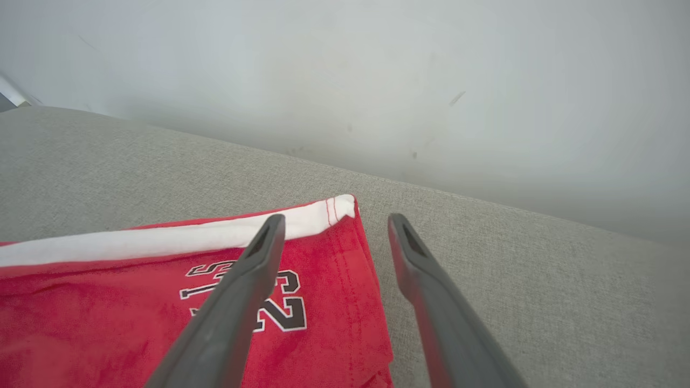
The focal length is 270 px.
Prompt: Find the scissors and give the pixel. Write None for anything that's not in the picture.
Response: None

Prompt: What depth would a depth sensor at the camera report for point (429, 124)?
Response: 11.1 inches.

Prompt: depth of the pale wall @ (377, 81)
Write None for anything that's not in the picture.
Response: 10.5 inches.

Prompt: What's the distance from my viewpoint to point (166, 146)?
Response: 10.5 inches.

